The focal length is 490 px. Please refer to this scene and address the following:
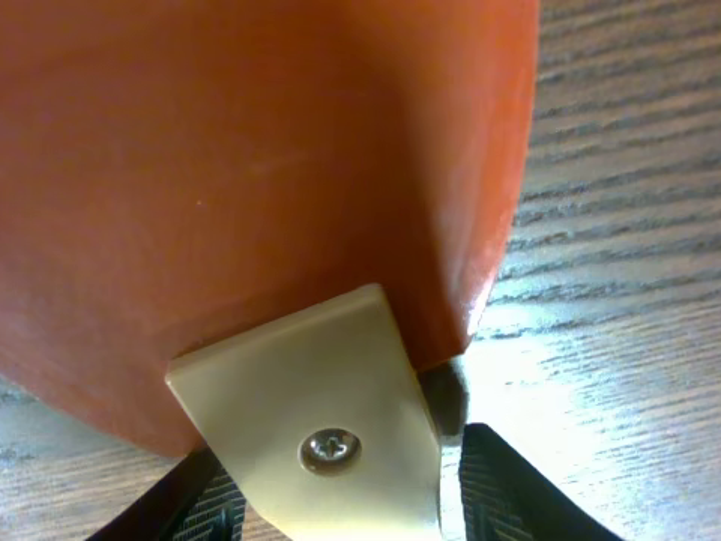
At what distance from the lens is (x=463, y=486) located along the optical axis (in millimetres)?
93

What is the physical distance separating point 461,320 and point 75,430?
76 mm

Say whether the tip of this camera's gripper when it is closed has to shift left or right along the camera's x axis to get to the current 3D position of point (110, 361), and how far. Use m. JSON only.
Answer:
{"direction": "left", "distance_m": 0.039}

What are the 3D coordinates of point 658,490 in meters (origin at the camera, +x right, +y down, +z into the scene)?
(0.070, 0.052, 0.116)

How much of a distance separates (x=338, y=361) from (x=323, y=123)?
0.034 meters

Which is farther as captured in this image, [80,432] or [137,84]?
[80,432]

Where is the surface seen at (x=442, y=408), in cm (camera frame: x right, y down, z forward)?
(1.6, 2.8, 9.9)

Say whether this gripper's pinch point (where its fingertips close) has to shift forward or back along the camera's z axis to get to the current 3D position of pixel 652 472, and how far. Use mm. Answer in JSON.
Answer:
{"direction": "forward", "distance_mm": 19}

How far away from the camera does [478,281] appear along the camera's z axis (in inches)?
3.43

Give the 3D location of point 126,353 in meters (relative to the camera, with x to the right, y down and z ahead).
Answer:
(-0.038, 0.014, 0.079)

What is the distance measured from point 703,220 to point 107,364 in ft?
0.353

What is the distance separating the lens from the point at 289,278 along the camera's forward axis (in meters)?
0.077

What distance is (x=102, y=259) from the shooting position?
0.232 ft

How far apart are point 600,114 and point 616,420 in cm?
6.5

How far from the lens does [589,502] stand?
0.115 m

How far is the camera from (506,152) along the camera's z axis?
0.077 metres

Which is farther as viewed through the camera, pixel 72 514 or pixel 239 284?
pixel 72 514

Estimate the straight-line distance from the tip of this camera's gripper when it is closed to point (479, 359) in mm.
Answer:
31

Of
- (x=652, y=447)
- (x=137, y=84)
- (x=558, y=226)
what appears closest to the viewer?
(x=137, y=84)

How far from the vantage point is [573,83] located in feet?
0.250

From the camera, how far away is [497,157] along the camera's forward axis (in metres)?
0.077

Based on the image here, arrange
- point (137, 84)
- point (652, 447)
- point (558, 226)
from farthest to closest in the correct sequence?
1. point (652, 447)
2. point (558, 226)
3. point (137, 84)

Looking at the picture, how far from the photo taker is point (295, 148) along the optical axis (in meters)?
0.070

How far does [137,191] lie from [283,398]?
3.7cm

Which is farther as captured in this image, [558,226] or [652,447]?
[652,447]

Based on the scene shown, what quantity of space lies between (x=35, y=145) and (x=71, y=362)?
0.123 ft

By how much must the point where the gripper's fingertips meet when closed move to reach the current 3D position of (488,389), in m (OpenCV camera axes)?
(0.028, -0.011, 0.003)
